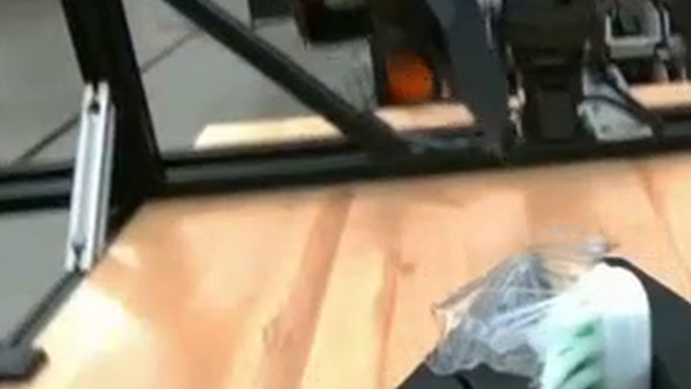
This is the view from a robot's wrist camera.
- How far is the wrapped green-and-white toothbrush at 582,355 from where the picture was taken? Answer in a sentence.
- The wrapped green-and-white toothbrush at 582,355 is at a depth of 3.1 inches.
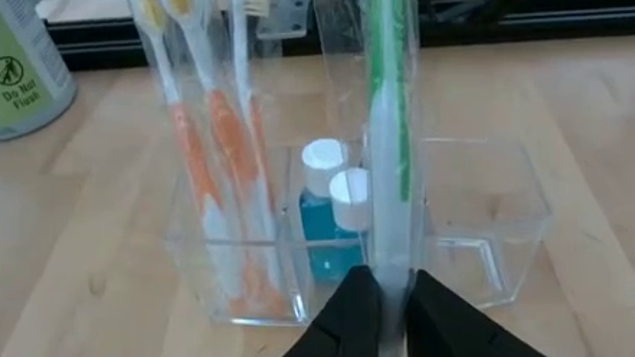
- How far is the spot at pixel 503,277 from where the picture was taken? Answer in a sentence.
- The spot at pixel 503,277 is at a depth of 10.7 inches.
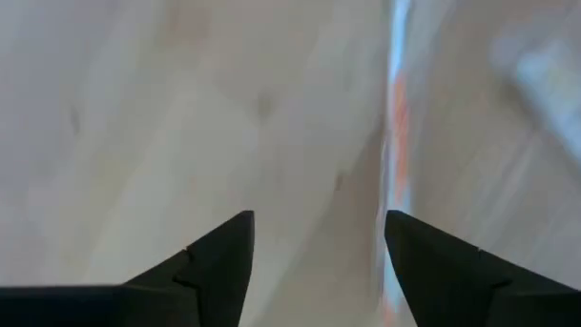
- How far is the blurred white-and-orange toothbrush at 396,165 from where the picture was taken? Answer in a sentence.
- The blurred white-and-orange toothbrush at 396,165 is at a depth of 5.7 inches.
